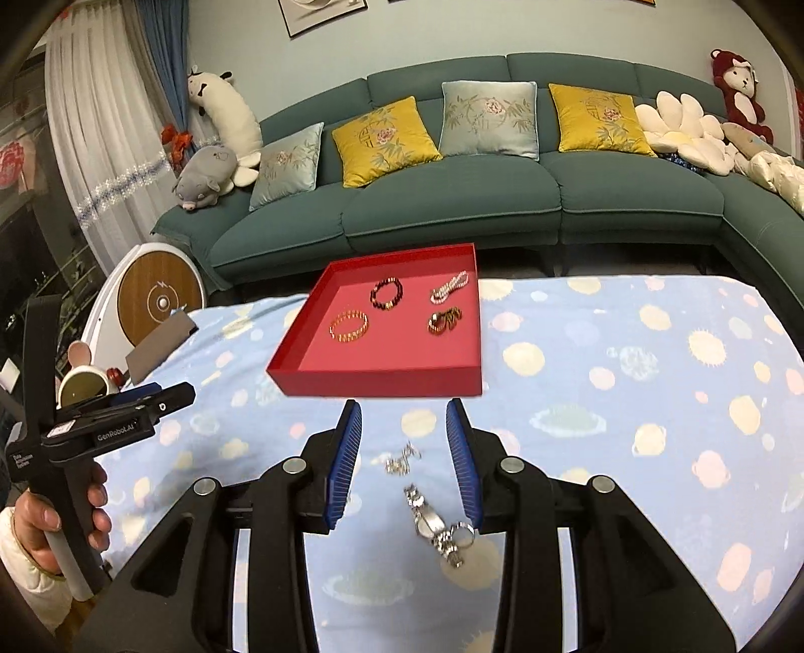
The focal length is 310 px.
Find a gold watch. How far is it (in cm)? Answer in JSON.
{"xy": [444, 319], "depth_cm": 38.7}
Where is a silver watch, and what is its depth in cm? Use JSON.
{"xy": [436, 528], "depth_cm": 20.4}
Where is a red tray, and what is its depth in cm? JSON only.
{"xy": [377, 380], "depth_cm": 30.5}
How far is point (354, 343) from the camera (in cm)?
41.1
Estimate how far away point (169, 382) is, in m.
0.45
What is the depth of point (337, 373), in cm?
30.8
